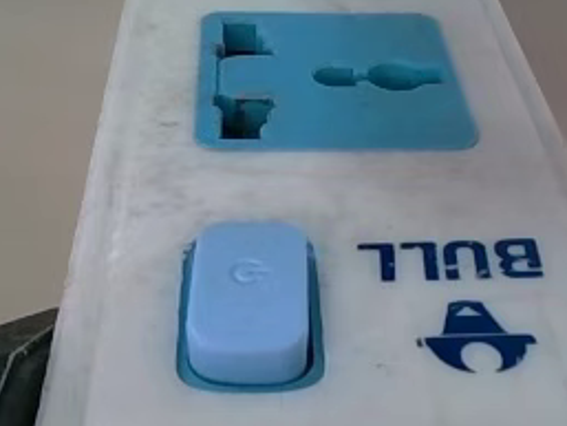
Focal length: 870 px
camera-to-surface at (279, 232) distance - 8 centimeters
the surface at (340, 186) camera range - 9 centimeters
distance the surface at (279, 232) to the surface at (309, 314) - 1 centimeter
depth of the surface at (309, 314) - 7 centimeters
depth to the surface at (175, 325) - 8 centimeters
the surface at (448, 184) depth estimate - 9 centimeters
